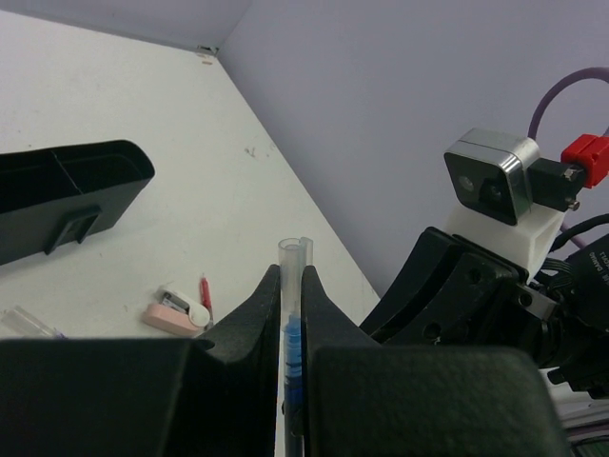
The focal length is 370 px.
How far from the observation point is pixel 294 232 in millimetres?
672

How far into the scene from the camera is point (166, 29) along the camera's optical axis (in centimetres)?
72.2

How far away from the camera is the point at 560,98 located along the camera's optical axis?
1.886 ft

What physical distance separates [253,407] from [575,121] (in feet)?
2.252

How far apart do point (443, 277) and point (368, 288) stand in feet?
1.837

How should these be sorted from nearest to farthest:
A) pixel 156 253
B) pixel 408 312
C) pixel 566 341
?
1. pixel 408 312
2. pixel 566 341
3. pixel 156 253

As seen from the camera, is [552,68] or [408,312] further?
[552,68]

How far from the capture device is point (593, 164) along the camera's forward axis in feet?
0.539

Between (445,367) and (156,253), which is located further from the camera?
(156,253)

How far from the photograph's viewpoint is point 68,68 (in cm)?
50.8

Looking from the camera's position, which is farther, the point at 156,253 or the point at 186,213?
the point at 186,213

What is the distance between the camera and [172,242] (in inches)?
18.74

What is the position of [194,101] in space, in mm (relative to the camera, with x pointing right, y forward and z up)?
(-211, 673, 237)

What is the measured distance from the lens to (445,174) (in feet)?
2.254

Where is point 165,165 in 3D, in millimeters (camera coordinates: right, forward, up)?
(-211, 538, 96)

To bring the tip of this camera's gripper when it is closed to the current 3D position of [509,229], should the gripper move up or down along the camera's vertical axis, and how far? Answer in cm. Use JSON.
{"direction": "up", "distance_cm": 2.5}

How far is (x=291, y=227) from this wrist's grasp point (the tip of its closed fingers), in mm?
530

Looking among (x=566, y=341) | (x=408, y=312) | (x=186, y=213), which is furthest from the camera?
(x=186, y=213)

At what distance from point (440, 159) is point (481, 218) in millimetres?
524

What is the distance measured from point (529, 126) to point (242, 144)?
0.501 m

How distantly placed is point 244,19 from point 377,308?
824 mm

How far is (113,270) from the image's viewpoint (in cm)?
40.2

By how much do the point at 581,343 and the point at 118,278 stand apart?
41.8 cm

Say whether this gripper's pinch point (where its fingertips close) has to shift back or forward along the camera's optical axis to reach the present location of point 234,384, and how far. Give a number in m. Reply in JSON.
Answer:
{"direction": "back", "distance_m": 0.091}

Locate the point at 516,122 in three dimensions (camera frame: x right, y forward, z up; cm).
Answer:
(34.3, 61.3, 18.2)

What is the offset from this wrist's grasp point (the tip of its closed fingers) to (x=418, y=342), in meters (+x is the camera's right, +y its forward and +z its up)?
(0.060, 0.030, -0.029)

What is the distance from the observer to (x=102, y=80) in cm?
53.8
